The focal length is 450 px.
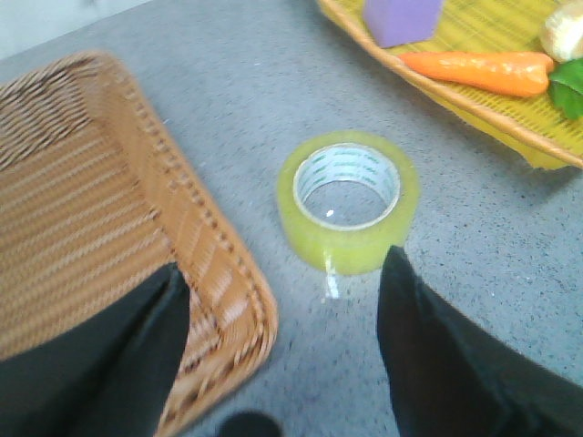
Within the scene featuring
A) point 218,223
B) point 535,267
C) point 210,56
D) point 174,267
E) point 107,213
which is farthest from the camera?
point 210,56

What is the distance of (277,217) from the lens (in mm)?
390

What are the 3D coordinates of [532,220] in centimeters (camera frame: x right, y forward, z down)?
(19.6, 36.7, 1.8)

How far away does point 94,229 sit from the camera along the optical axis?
1.248ft

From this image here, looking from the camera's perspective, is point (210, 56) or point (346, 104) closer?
point (346, 104)

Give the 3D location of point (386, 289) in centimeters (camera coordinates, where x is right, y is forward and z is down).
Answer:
(2.4, 11.3, 2.3)

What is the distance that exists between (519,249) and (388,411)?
0.163 metres

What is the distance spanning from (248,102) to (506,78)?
0.812ft

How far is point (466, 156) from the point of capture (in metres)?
0.409

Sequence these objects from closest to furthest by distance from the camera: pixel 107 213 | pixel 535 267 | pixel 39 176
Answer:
pixel 535 267, pixel 107 213, pixel 39 176

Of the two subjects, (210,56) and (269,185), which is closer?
(269,185)

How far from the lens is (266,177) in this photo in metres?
0.414

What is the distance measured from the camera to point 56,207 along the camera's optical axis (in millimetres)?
397

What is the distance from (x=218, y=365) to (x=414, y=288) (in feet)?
0.640

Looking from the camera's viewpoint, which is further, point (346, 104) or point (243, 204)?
point (346, 104)

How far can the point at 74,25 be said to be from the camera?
22.01 inches

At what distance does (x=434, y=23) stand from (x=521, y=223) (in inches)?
9.26

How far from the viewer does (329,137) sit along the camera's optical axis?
1.227 feet

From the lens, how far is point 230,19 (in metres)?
0.556

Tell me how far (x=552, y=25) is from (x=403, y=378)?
445mm

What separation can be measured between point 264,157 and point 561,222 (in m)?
0.259

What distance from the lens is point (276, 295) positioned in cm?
34.9

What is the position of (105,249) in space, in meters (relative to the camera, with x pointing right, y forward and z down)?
(-0.153, 0.368, 0.042)
